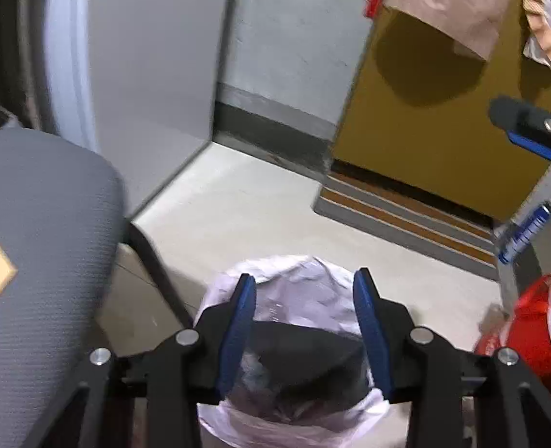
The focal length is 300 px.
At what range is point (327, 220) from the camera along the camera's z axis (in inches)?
33.15

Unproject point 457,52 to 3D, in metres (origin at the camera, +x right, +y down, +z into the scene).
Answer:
(0.447, -0.428, 0.546)

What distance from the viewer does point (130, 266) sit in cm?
70.1

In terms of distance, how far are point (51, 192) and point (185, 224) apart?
61.8 centimetres

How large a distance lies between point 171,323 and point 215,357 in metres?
0.612

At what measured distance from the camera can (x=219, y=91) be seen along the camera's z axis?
981mm

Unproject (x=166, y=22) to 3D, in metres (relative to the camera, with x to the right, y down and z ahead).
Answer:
(-0.239, -0.410, 0.485)

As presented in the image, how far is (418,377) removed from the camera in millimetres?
62

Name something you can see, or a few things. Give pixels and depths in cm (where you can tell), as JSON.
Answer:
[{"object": "trash bin", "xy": [290, 365]}, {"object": "grey chair", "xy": [28, 249]}, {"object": "red bag", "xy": [542, 342], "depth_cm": 37.6}]

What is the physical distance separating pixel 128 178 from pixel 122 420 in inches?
27.96

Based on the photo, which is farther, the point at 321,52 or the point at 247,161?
the point at 247,161

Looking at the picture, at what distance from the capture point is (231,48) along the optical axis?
2.809 ft

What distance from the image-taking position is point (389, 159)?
86.2 centimetres

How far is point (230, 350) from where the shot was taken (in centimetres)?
8.1

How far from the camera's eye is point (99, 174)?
0.206m

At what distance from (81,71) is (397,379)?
0.604 m

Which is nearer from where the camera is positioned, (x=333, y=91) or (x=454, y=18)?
(x=454, y=18)

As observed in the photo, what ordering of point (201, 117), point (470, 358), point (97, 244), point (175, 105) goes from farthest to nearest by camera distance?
point (201, 117)
point (175, 105)
point (97, 244)
point (470, 358)
